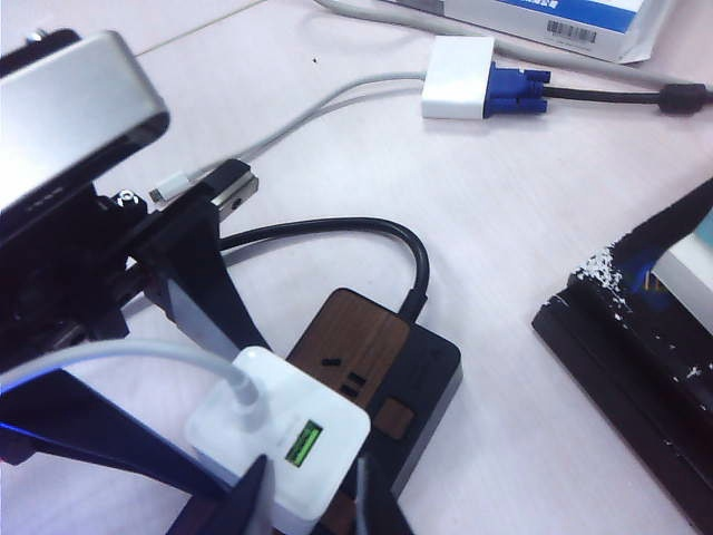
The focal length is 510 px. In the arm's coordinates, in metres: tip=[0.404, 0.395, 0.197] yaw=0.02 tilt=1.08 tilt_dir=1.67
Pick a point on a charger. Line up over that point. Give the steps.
Charger: at (280, 447)
Spot straight below the gripper: (392, 523)
Offset right in the picture ~ -0.026 m
Offset up in the picture ~ 0.014 m
Picture right, in the arm's axes = (cos(yaw), sin(yaw)) = (cos(0.02), sin(0.02)) = (1.000, 0.020)
Picture up, in the arm's axes = (-sin(yaw), cos(yaw)) = (-0.020, 1.000)
Move = offset right * picture right + offset up * picture up = -0.026 * (1.000, 0.020) + 0.014 * (-0.020, 1.000) = (-0.026, 0.013) m
Target = tip + move = (0.404, 0.395) + (-0.026, 0.013) = (0.378, 0.408) m
Distance to move = sqrt((-0.026)**2 + 0.013**2) = 0.029 m
Lined up already (within 0.02 m)? 0.029 >= 0.02, so no
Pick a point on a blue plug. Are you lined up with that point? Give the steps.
Blue plug: at (511, 90)
Spot straight below the gripper: (392, 523)
Offset right in the picture ~ 0.077 m
Offset up in the picture ~ 0.239 m
Picture right, in the arm's axes = (cos(yaw), sin(yaw)) = (cos(0.02), sin(0.02)) = (1.000, 0.020)
Picture up, in the arm's axes = (-sin(yaw), cos(yaw)) = (-0.020, 1.000)
Move = offset right * picture right + offset up * picture up = 0.077 * (1.000, 0.020) + 0.239 * (-0.020, 1.000) = (0.072, 0.241) m
Target = tip + move = (0.404, 0.395) + (0.072, 0.241) = (0.476, 0.636) m
Distance to move = sqrt(0.072**2 + 0.241**2) = 0.252 m
Lined up (within 0.02 m)? 0.252 >= 0.02, so no
